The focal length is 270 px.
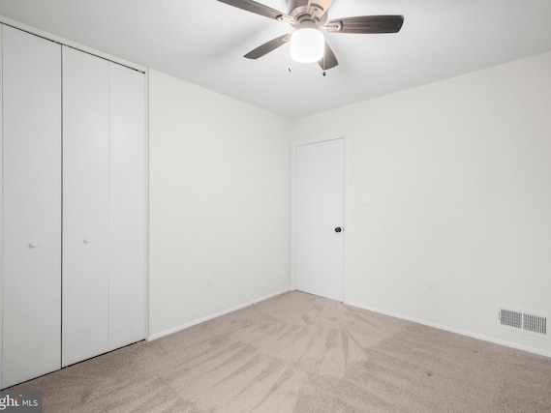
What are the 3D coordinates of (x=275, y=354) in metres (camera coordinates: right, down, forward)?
(0.00, 1.25, 2.28)

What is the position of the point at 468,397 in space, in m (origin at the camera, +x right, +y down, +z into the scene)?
(1.27, 1.25, 1.74)

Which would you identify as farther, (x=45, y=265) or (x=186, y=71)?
(x=186, y=71)

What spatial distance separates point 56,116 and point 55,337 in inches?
65.7

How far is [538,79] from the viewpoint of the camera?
2203mm

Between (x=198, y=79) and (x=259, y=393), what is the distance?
2.81 m

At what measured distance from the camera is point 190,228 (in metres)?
2.88

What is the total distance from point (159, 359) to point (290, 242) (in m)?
2.27

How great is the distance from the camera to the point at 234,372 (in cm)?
204

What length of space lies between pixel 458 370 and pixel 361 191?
196 cm

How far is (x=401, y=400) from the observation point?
171 cm

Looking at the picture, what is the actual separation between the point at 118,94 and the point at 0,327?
1.94 meters

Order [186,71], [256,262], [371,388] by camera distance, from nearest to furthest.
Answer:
1. [371,388]
2. [186,71]
3. [256,262]

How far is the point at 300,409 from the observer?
1.65 metres

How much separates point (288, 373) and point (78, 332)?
1.68 metres

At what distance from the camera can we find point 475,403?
1.67 metres

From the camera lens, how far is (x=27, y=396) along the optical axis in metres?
1.83

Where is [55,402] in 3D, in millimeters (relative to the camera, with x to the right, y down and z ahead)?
(-1381, 1238, 1757)

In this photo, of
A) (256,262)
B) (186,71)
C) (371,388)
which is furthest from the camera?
(256,262)

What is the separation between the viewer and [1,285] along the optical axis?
6.24 ft

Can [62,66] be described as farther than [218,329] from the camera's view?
No

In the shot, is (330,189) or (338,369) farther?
(330,189)

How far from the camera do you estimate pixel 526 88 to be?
2.26 m
